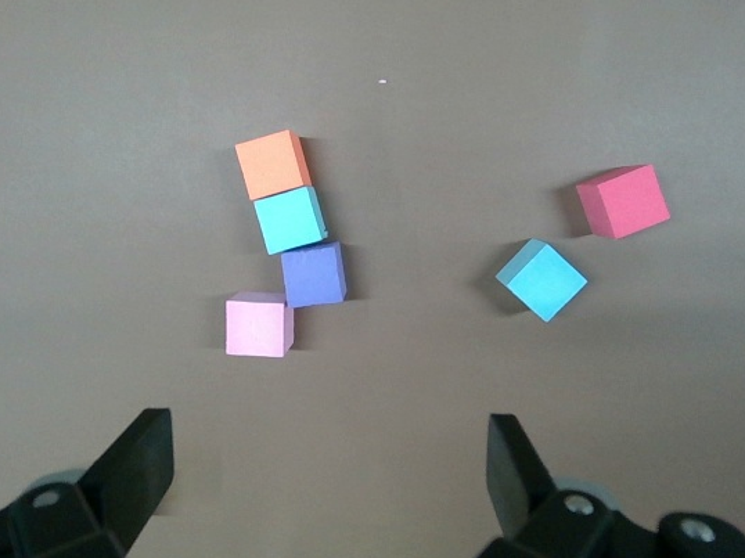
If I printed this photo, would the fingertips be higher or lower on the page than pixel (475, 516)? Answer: Higher.
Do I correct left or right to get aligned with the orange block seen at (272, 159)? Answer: left
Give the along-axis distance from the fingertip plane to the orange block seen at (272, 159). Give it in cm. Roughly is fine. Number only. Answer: 41
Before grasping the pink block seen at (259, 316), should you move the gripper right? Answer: No.
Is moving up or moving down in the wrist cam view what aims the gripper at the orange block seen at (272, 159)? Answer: up
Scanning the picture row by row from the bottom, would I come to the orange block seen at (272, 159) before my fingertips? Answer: No.
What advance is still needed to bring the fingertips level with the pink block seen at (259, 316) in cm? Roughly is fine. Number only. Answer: 41
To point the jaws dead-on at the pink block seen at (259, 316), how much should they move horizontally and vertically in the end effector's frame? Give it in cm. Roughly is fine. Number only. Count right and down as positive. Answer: (-10, 6)
